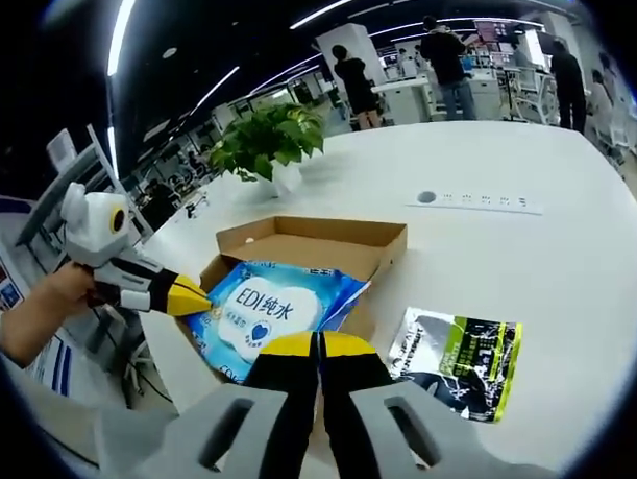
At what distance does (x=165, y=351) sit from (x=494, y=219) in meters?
0.721

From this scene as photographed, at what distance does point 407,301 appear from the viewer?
10.65 inches

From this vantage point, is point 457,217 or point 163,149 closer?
point 457,217

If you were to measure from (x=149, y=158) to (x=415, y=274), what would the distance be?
23.578ft

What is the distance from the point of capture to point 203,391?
0.861ft

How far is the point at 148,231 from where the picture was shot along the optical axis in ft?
5.457

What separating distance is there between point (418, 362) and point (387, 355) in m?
0.040

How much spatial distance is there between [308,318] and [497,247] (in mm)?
304

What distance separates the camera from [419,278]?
288 millimetres

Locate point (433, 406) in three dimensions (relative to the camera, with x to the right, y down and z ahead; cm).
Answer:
(3.4, 5.0, 4.4)

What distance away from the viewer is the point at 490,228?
0.936 feet

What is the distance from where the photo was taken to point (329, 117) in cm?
440.9

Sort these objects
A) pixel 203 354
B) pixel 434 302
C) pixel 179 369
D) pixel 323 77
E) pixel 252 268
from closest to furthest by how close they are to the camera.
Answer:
pixel 203 354, pixel 252 268, pixel 434 302, pixel 179 369, pixel 323 77

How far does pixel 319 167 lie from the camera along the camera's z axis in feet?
2.551

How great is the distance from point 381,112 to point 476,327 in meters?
3.396

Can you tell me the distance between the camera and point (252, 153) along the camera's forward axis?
1.854 feet

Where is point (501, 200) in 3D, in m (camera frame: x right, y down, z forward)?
(0.354, -0.072, 0.309)

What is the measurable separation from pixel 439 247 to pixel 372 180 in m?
0.302

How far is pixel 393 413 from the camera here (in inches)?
1.83

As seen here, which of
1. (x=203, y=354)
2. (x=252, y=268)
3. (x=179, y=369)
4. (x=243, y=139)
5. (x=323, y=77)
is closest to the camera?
(x=203, y=354)

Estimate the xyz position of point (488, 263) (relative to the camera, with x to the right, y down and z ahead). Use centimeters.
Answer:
(24.4, 3.6, 24.6)

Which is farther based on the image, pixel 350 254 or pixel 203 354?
pixel 350 254

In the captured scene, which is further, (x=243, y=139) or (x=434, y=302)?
(x=243, y=139)
